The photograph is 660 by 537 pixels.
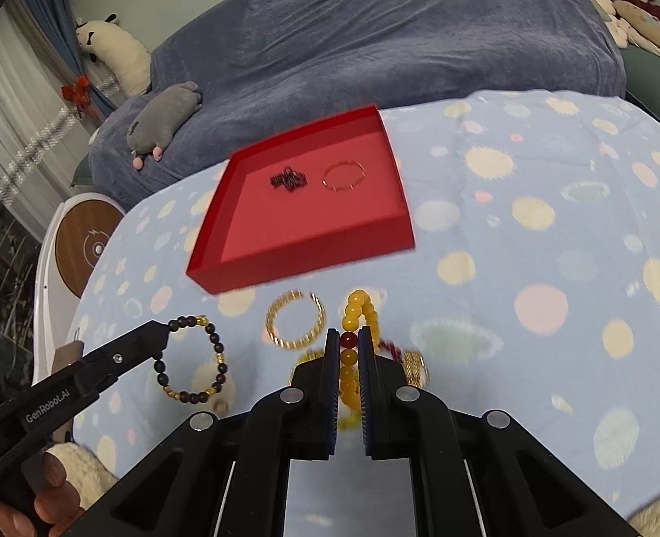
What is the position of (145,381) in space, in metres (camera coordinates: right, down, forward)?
(-0.233, 0.140, 0.294)

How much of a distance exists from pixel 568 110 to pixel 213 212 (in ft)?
1.861

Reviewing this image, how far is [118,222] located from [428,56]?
4.593 feet

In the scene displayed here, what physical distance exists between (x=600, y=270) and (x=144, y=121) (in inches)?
56.13

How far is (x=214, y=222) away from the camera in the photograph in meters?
0.361

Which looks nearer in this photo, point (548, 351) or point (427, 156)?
point (548, 351)

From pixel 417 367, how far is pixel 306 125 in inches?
14.21

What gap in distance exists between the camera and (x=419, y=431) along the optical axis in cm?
6.2

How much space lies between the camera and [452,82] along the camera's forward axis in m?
0.685

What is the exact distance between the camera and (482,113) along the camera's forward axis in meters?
0.352

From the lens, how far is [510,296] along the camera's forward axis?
0.204 metres

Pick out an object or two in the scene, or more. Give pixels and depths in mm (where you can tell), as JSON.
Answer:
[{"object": "gold chain-link cuff", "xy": [296, 320]}, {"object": "open ring", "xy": [193, 360]}, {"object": "yellow bead bracelet", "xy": [355, 322]}, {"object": "gold link band", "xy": [414, 367]}, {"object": "tablecloth", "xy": [560, 251], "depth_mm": 203}]

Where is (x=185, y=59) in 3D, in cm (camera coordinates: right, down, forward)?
(-80.1, -110.9, 112.5)

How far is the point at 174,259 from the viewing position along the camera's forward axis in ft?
1.355

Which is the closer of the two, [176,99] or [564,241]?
[564,241]

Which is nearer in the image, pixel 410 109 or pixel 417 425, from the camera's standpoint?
pixel 417 425

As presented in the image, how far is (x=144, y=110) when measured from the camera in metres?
0.964

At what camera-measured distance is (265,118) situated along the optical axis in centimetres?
84.9
